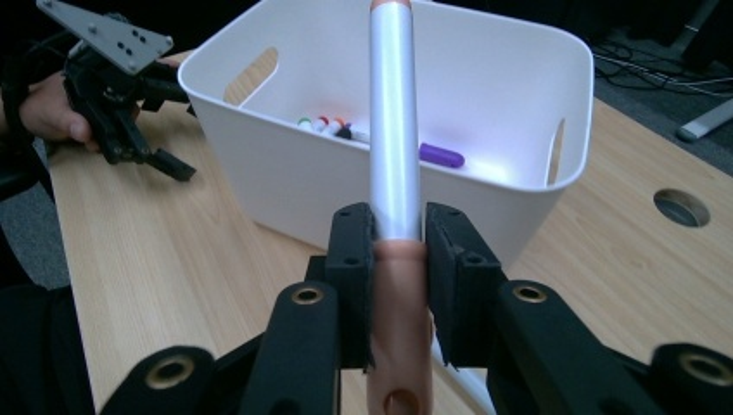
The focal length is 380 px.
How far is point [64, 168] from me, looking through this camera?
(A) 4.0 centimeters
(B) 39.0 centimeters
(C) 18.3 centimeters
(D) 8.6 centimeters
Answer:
B
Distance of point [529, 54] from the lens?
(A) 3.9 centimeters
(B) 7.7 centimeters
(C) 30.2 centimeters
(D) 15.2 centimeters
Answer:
C
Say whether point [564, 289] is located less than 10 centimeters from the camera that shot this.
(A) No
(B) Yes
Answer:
A
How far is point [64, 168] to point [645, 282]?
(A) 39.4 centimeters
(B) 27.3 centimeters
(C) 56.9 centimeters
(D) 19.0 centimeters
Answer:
C
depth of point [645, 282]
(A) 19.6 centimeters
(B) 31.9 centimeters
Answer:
B
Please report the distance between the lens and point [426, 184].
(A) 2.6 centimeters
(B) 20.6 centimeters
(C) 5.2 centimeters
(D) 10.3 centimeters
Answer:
B
